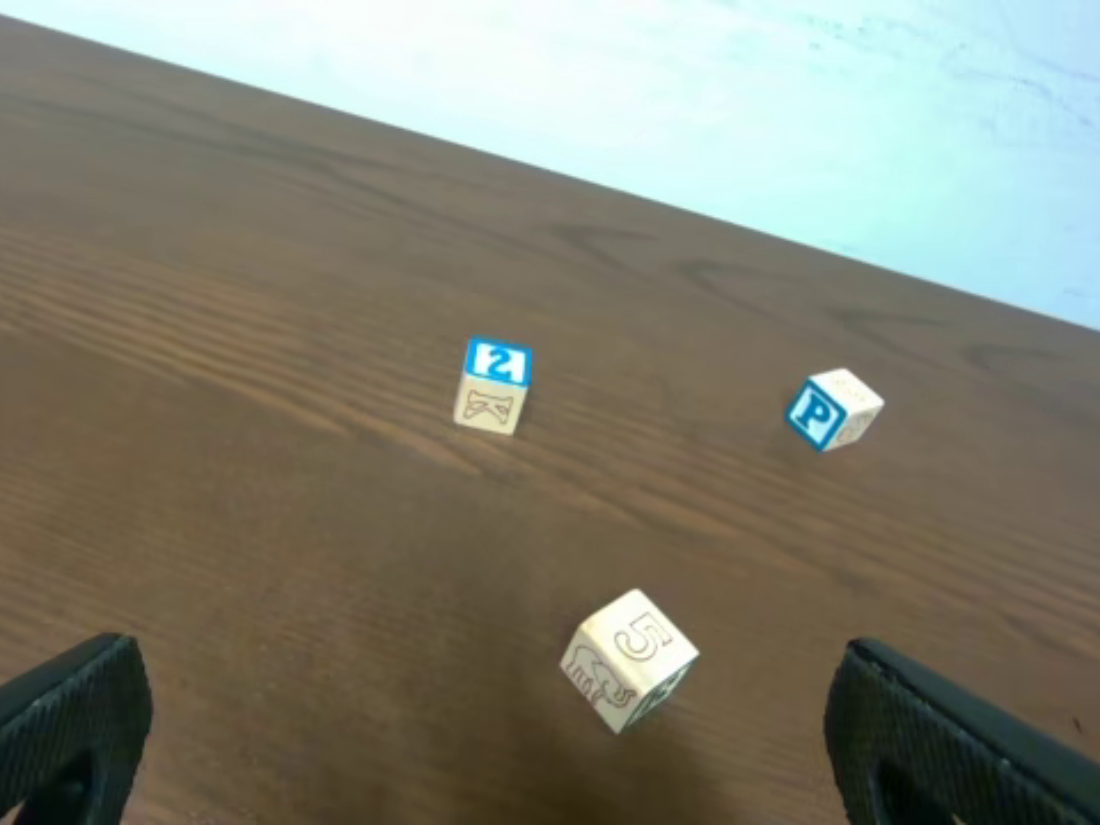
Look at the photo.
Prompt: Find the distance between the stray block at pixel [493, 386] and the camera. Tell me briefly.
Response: The camera is 32.9 cm from the stray block at pixel [493, 386].

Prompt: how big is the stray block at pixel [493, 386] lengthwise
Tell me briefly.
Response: About 4.1 cm, I think.

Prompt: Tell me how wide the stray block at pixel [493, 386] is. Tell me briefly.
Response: Something like 2.9 cm.

